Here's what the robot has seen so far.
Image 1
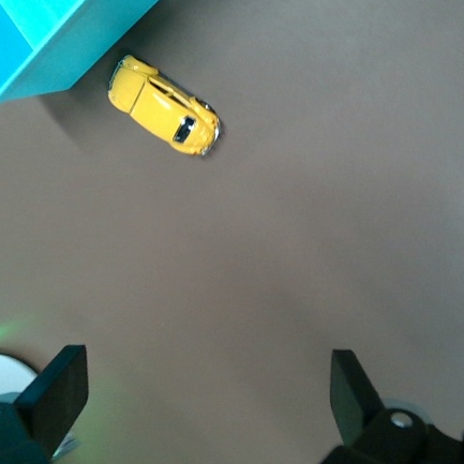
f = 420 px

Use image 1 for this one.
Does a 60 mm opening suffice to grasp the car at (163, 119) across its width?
Yes
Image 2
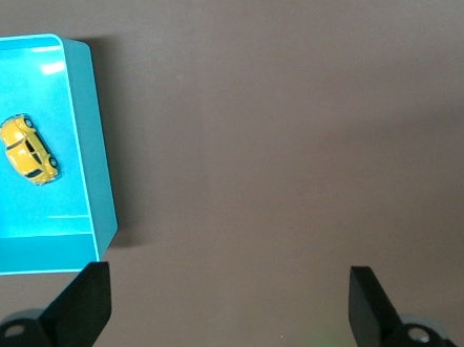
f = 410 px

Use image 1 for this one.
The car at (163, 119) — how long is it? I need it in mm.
110
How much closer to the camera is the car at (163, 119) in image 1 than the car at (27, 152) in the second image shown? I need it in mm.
243
